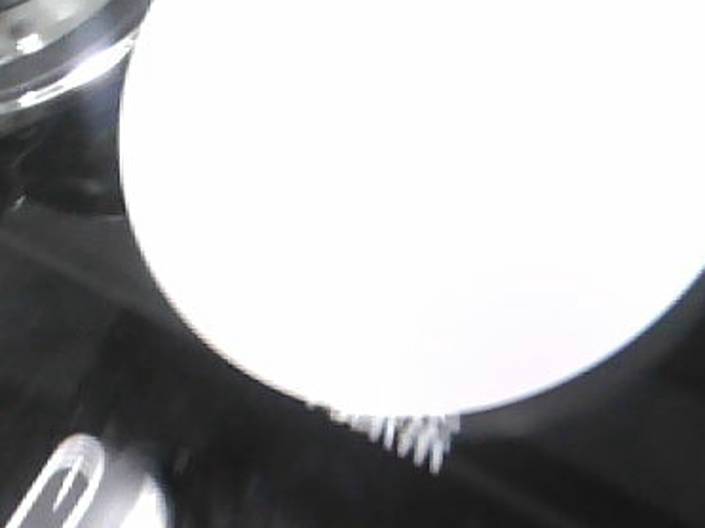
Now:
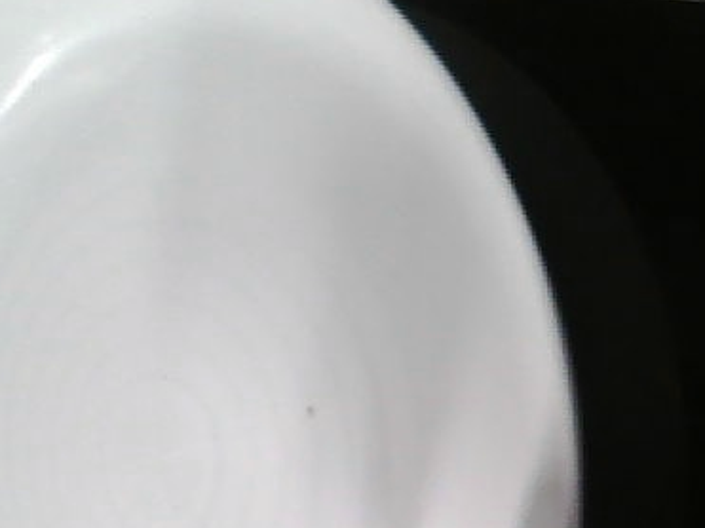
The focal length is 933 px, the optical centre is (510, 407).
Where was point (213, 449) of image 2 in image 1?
[479, 118]
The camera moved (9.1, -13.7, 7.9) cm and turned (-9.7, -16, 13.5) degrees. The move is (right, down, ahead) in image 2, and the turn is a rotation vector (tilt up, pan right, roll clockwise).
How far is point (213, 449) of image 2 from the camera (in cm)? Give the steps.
Match in image 1: (479, 118)
Lens distortion: small
Without the rotation = (479, 118) rotated by (9.7, 16, -13.5) degrees = (655, -89)
Disparity in y = -89 − 449 = -538 px
Pixels from centre = -89 − 407 = -496 px
Depth = (focal length × move down − pixels from centre × move ahead) ÷ disparity = (933 × (-13.7) − (-496) × 7.9) ÷ (-538) = (-12782.1 − (-3918.4)) ÷ (-538) = -8863.7 ÷ (-538) = 16.5 cm
